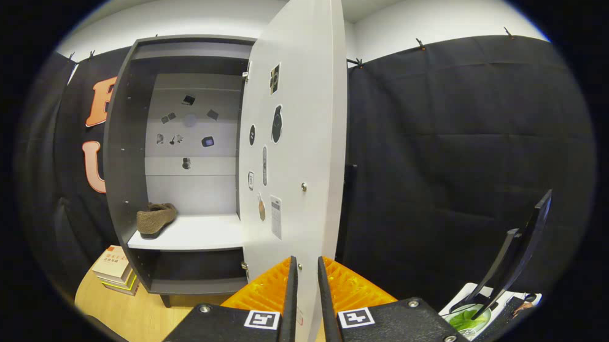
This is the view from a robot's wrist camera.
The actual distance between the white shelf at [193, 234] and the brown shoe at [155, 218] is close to 117 millimeters.
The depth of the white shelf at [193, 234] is 462 millimeters.
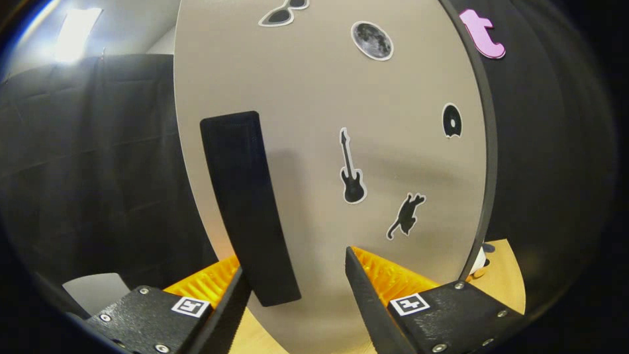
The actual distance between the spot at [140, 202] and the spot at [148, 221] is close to 86 millimeters.
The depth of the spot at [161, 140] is 648 millimeters.
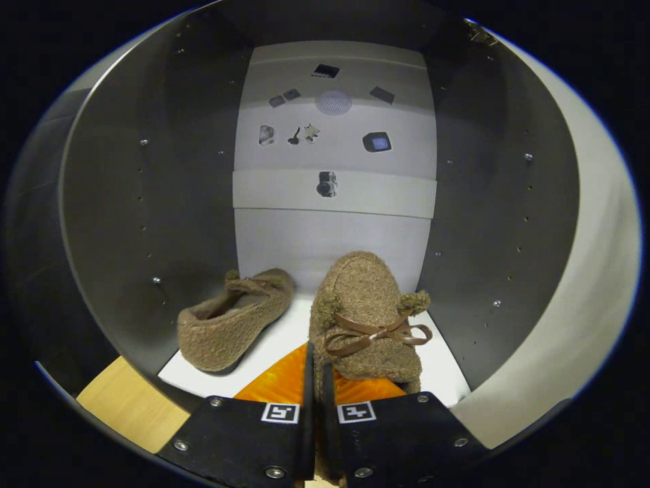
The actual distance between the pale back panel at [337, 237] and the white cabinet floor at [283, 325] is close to 179 millimeters.
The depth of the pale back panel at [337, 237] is 362 millimeters.
